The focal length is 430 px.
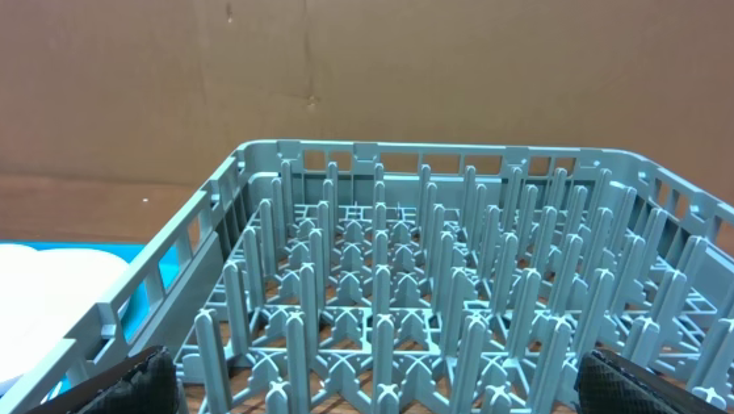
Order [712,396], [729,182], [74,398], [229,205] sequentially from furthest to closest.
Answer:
[729,182]
[229,205]
[712,396]
[74,398]

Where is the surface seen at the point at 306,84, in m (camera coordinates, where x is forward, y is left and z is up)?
(0.579, 0.081, 0.165)

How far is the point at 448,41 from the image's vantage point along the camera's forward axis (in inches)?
21.24

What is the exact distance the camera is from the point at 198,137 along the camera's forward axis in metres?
0.626

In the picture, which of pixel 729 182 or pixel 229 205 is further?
pixel 729 182

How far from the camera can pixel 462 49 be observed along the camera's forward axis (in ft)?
1.777

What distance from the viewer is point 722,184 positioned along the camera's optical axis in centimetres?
58.1

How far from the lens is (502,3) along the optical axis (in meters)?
0.516

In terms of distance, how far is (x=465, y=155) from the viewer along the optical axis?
1.707ft

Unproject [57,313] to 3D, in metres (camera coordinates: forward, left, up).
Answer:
(0.356, 0.258, -0.089)

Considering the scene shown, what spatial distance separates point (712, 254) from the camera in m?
0.388

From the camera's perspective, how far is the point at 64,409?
65 millimetres

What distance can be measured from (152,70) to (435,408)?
0.561 meters

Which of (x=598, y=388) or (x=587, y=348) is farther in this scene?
(x=587, y=348)

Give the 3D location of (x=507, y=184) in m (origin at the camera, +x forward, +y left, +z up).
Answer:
(0.532, -0.177, 0.028)

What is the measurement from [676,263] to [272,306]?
0.408 m

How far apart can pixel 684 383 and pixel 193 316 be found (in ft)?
1.245

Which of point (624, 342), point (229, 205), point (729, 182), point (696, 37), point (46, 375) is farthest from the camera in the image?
point (729, 182)

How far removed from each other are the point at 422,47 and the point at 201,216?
0.345 metres

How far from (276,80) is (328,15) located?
11.1 cm

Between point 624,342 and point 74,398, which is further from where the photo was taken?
point 624,342

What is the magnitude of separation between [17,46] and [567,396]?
77.6 centimetres

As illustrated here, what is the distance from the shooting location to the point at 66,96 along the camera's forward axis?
620 millimetres
